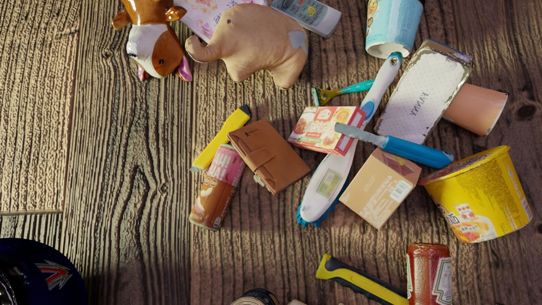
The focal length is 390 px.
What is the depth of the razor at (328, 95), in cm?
70.5
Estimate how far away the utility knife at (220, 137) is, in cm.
72.2
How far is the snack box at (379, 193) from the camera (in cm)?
61.4
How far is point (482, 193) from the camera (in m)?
0.540
